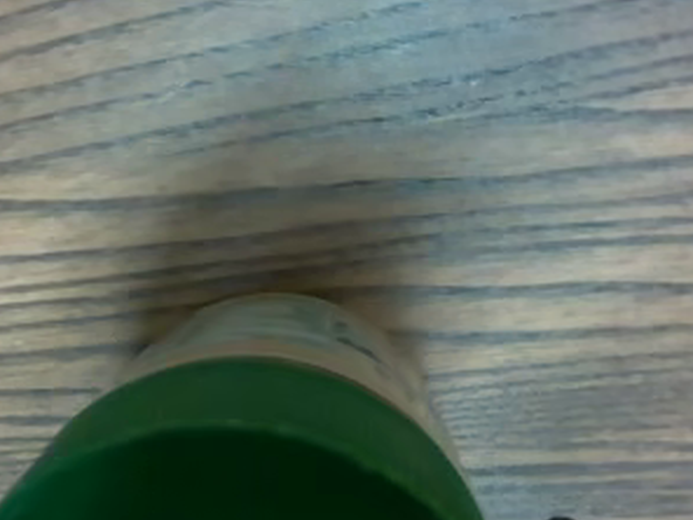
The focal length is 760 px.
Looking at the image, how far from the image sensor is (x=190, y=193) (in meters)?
0.16

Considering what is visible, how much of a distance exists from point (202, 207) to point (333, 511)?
97mm

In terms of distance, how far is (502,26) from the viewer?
0.15m

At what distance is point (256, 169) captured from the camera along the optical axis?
0.512 feet

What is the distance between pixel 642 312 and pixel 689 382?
0.02 metres

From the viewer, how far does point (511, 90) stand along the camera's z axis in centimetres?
15.6

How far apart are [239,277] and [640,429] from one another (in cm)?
8.9

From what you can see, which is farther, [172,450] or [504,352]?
[504,352]

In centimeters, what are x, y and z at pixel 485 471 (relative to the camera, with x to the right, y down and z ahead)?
(2.9, 4.5, 16.4)

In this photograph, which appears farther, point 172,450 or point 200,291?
point 200,291

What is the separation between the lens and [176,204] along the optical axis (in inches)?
6.16

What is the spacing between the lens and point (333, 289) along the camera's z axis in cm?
15.9

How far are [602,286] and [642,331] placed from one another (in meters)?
0.01

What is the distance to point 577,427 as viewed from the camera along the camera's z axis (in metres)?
0.16

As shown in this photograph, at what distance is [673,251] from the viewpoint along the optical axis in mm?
160

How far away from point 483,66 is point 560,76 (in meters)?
0.01

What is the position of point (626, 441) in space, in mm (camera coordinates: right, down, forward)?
(58, 38, 164)

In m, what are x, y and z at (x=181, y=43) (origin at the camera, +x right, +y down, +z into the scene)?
(-0.034, -0.044, 0.153)

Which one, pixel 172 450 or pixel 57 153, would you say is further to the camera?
pixel 57 153

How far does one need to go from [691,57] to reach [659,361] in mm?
61

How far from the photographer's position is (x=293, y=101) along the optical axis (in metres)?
0.15
